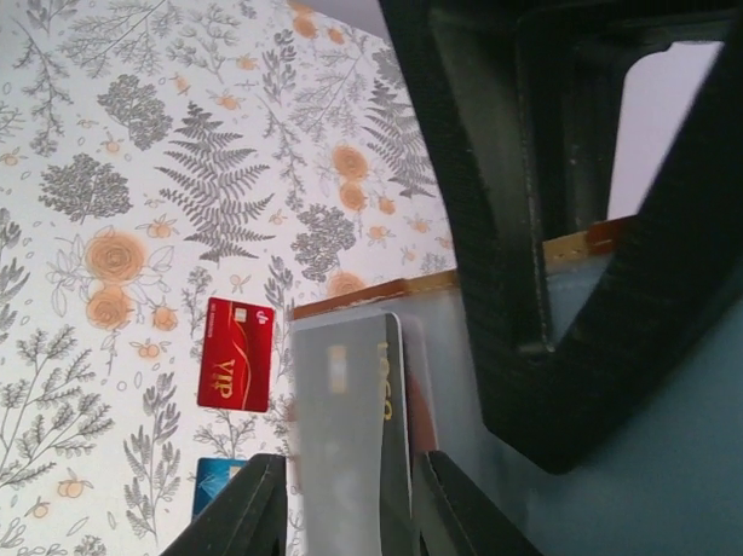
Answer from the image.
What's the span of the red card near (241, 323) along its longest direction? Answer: 3.3 inches
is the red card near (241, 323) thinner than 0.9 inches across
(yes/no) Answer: No
